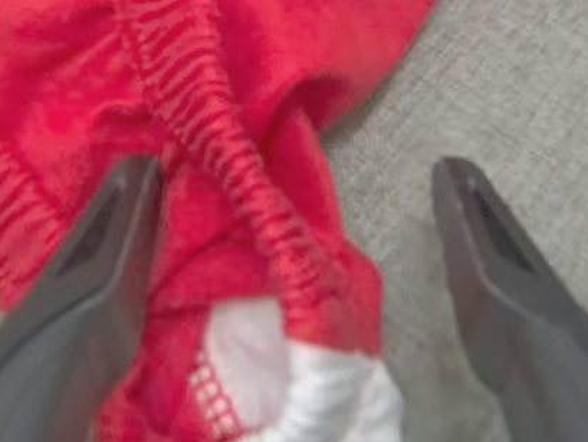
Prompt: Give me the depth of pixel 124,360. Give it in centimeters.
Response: The depth is 8.6 cm.

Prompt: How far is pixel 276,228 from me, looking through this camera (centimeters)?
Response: It's roughly 9.1 cm from the lens.

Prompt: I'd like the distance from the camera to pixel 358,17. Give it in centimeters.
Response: 10.9 cm from the camera.

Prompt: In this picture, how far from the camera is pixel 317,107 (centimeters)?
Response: The depth is 10.8 cm.

